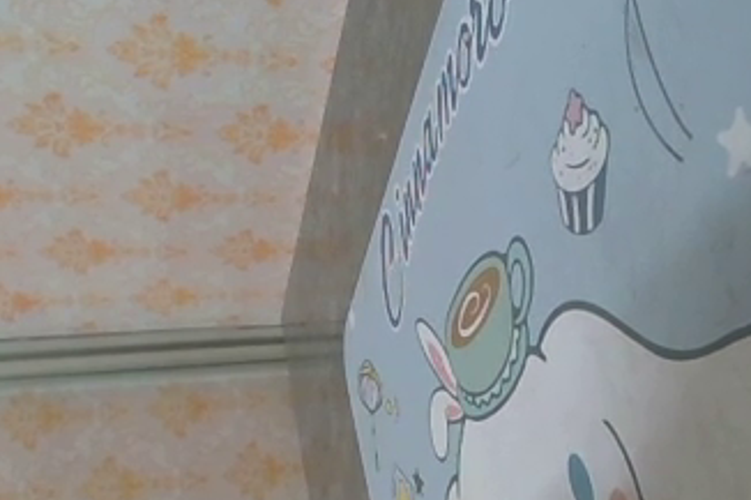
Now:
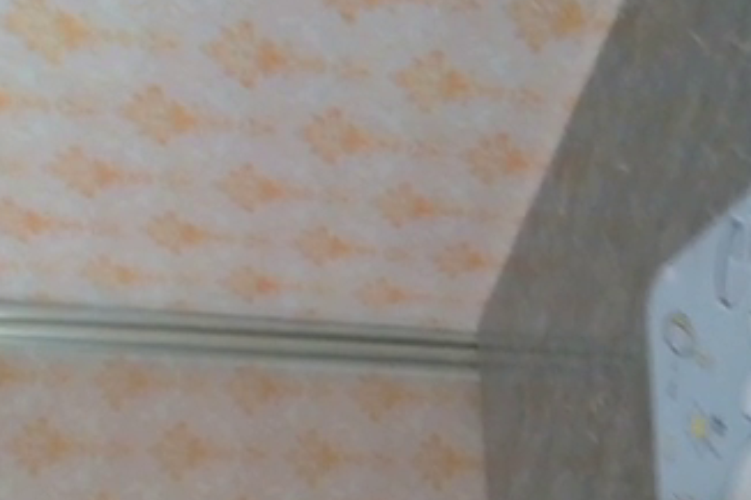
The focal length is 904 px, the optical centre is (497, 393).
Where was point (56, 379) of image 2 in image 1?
out of view
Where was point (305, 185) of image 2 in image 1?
[40, 184]
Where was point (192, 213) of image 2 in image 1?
out of view
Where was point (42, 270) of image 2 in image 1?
out of view
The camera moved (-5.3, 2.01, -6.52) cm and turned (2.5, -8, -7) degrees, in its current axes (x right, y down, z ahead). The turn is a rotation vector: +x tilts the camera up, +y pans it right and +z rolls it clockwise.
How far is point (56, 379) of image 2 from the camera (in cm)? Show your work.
Same point in image 1: out of view, so can't triangulate
Depth by eye ≈ 85.2 cm
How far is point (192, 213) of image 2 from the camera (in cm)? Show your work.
Same point in image 1: out of view, so can't triangulate
Depth by eye ≈ 74.3 cm
